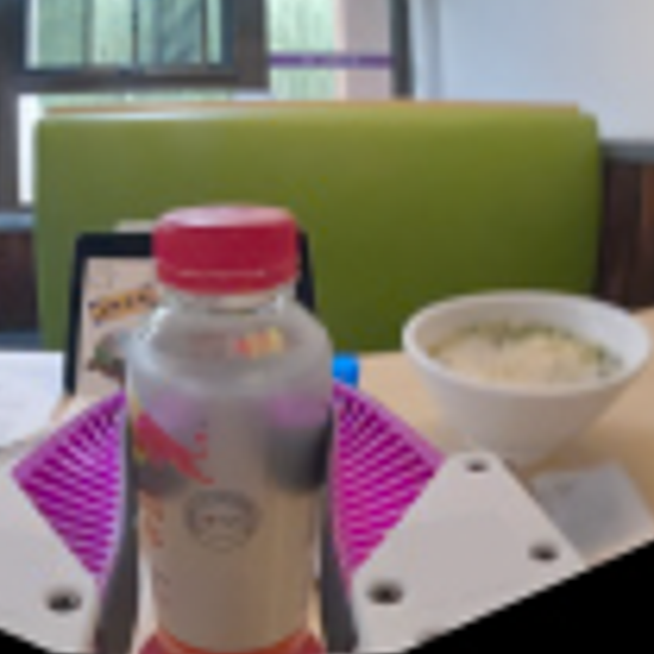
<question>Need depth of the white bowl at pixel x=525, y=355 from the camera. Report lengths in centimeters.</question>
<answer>Roughly 42.9 cm from the viewpoint.</answer>
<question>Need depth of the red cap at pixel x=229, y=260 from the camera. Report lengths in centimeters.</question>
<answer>Roughly 10.6 cm from the viewpoint.</answer>
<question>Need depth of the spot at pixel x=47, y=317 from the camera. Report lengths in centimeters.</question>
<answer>Roughly 101.7 cm from the viewpoint.</answer>
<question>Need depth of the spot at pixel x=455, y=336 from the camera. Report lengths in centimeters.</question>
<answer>Roughly 46.6 cm from the viewpoint.</answer>
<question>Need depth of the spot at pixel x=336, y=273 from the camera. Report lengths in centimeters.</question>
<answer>Roughly 111.0 cm from the viewpoint.</answer>
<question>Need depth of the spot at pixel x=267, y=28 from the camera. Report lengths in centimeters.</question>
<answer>Roughly 253.0 cm from the viewpoint.</answer>
